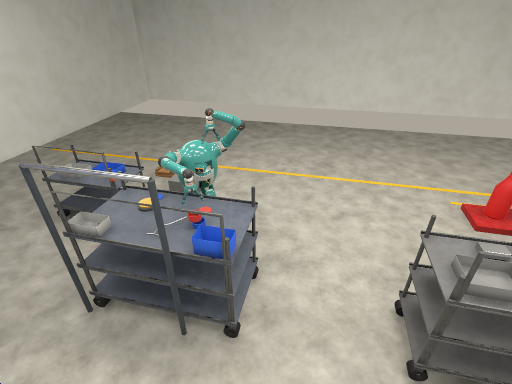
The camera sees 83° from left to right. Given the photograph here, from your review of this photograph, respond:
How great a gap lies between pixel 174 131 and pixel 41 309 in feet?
15.432

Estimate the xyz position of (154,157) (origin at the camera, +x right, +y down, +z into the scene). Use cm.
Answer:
(-187.6, -63.8, 531.3)

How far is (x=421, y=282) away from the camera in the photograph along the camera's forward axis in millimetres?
2119

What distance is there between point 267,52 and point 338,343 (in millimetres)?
7431

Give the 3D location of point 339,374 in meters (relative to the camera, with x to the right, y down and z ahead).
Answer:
(0.593, 1.296, 2.041)

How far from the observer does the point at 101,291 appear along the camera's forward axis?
8.066 feet

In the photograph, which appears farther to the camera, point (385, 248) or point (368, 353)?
point (385, 248)

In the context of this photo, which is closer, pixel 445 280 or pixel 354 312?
pixel 445 280

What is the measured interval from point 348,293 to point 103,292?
7.089 ft

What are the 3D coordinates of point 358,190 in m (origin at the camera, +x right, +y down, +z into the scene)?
(1.512, -0.022, 4.240)

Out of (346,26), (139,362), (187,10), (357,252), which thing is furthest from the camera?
(187,10)

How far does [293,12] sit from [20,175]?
683.7cm

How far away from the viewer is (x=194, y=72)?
8.518 metres

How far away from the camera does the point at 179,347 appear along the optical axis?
7.274 ft

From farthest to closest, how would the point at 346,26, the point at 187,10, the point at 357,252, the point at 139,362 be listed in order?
the point at 187,10 > the point at 346,26 > the point at 357,252 > the point at 139,362

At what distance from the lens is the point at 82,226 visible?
207.1 centimetres

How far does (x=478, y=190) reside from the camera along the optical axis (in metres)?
4.219

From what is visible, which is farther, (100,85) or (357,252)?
(100,85)

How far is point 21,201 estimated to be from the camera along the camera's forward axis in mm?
4037

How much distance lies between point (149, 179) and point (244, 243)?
1.155 meters

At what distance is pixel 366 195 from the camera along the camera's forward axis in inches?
162.13

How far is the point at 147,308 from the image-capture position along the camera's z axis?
252.0 centimetres

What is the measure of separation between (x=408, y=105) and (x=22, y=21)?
8.648 m
